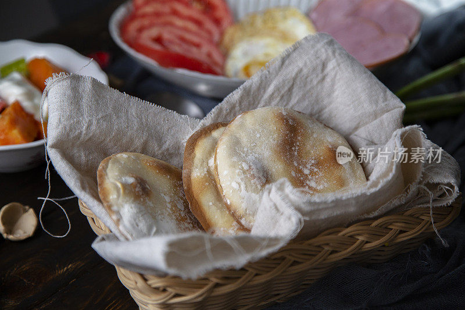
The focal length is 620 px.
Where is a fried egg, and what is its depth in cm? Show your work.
Position in the image: (262, 39)
Opposite edges: (226, 60), (304, 15)
Apparent size = sqrt((304 - 226)**2 + (60 - 15)**2) = 90 px
True size ~ 8.3 cm
Depth = focal length * true size / apparent size = 620 * 8.3 / 90 = 57.2 cm
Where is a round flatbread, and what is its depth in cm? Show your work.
Position in the image: (278, 158)
Opposite edges: (214, 164), (350, 149)
Apparent size = sqrt((350 - 214)**2 + (164 - 149)**2) = 137 px
True size ~ 8.2 cm
Depth = focal length * true size / apparent size = 620 * 8.2 / 137 = 37.1 cm
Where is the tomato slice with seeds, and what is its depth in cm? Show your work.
Position in the image: (183, 45)
Opposite edges: (142, 31), (224, 59)
Apparent size = sqrt((224 - 142)**2 + (59 - 31)**2) = 87 px
True size ~ 7.7 cm
Depth = focal length * true size / apparent size = 620 * 7.7 / 87 = 54.9 cm
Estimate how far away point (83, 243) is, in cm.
39.7
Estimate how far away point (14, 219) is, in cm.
40.2
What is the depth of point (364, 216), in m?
0.353
